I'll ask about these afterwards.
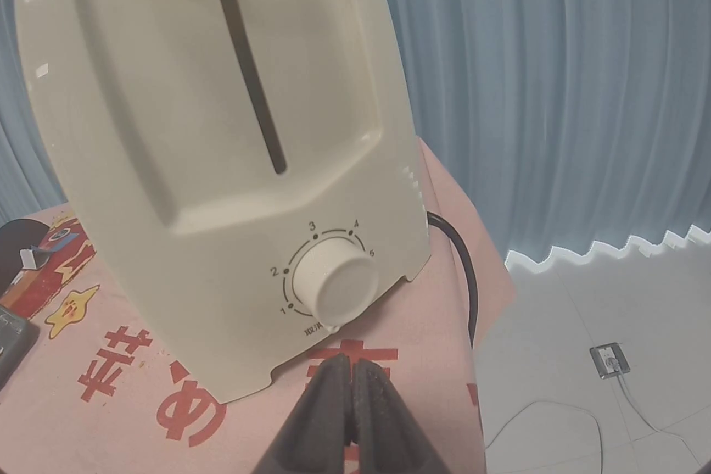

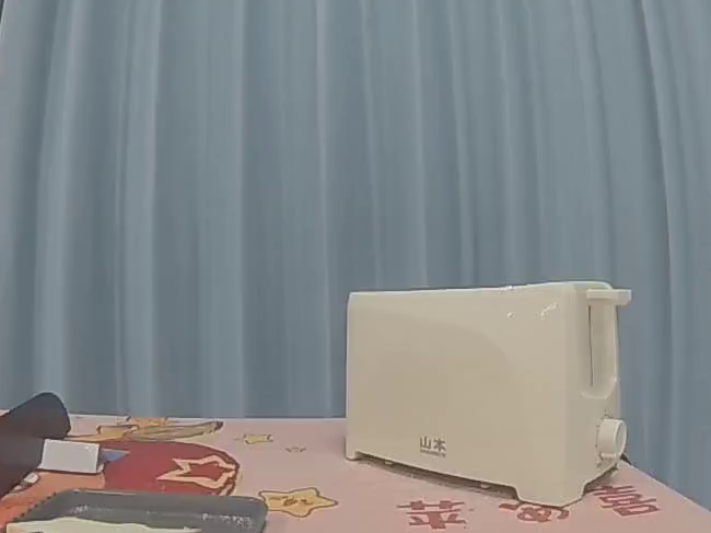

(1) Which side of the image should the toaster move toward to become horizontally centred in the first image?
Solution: right
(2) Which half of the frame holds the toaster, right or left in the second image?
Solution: right
